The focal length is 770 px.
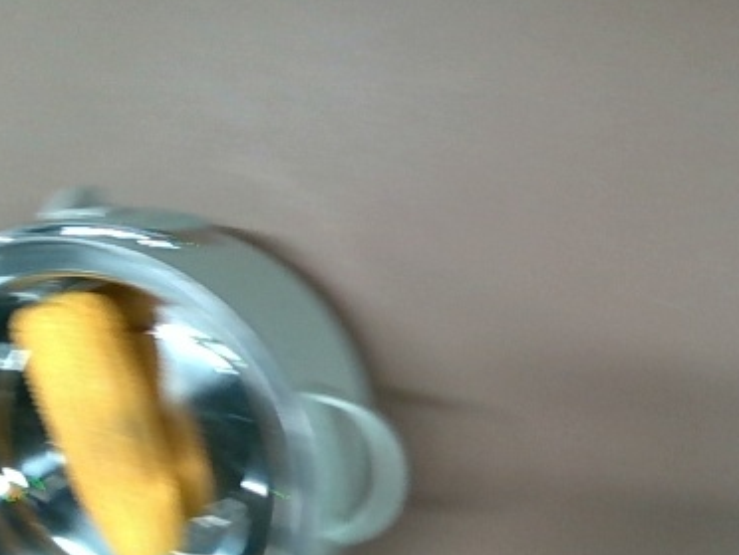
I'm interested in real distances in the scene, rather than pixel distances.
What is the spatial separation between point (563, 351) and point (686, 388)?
2.98 inches

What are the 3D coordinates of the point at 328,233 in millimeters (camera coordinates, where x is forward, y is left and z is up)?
(472, 24, 26)

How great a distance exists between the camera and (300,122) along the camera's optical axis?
47.2 centimetres

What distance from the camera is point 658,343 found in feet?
1.43

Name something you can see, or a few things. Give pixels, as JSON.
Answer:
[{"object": "pot", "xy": [267, 520]}]

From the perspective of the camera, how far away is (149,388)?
0.43m

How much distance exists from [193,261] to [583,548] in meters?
0.28

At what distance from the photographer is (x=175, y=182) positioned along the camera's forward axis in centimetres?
49.0

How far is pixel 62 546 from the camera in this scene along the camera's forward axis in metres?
0.46

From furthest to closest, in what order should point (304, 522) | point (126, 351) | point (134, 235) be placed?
point (126, 351)
point (134, 235)
point (304, 522)

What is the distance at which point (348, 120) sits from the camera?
1.528ft

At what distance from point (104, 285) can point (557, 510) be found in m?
0.29

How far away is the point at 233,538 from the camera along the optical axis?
43.4 centimetres

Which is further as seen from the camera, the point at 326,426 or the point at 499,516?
the point at 499,516

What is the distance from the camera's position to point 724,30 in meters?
0.42

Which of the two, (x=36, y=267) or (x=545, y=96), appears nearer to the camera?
(x=36, y=267)

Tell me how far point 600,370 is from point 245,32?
290mm

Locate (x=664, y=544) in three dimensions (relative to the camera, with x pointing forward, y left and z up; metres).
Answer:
(0.442, -0.179, -0.162)
